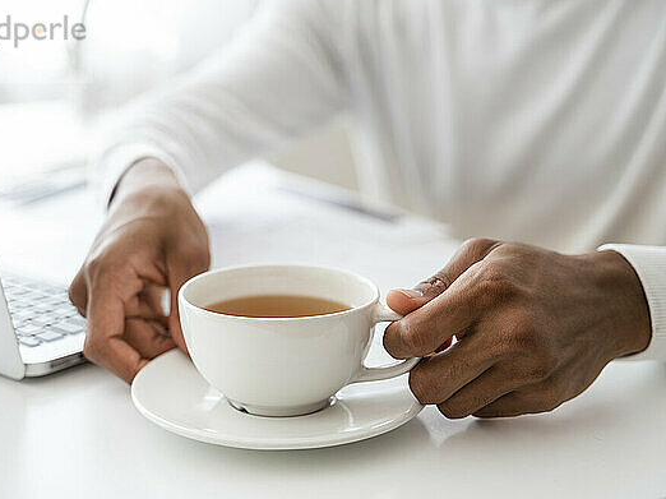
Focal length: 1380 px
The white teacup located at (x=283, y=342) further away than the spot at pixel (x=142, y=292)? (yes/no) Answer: no
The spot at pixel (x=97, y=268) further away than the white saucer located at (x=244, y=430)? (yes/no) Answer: yes
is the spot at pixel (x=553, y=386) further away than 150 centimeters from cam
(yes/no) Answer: no
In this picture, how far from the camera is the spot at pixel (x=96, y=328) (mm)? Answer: 816 millimeters from the camera.
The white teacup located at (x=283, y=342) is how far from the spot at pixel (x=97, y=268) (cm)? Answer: Straight line: 18.0 centimeters.
